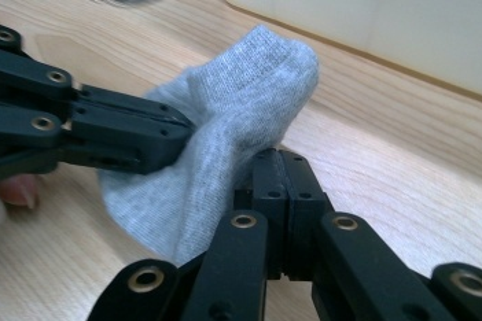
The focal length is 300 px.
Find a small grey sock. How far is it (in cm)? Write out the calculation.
Location: (241, 95)
Opposite edges: (133, 235), (271, 32)
Size in pixels = sqrt((271 - 133)**2 + (235 - 32)**2) = 245 px
Actual size ~ 7.5 cm
Depth = focal length * actual size / size in pixels = 300 * 7.5 / 245 = 9.2 cm
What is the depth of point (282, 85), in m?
0.087
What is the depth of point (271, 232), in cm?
7.5
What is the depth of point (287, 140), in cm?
13.8
